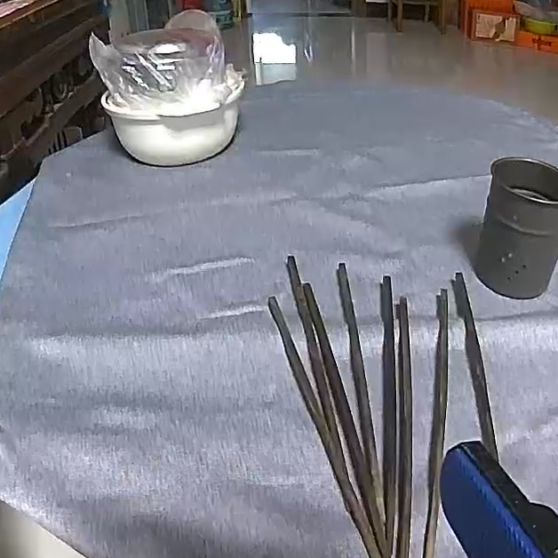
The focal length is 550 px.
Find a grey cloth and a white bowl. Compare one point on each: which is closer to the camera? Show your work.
Grey cloth: at (134, 407), depth ≈ 36.5 cm
White bowl: at (154, 138), depth ≈ 63.2 cm
Comparison: 36.5 < 63.2
Answer: grey cloth
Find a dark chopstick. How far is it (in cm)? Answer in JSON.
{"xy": [440, 351], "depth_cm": 37.9}
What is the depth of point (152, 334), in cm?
42.3
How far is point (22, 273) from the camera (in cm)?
50.5
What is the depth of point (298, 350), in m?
0.396
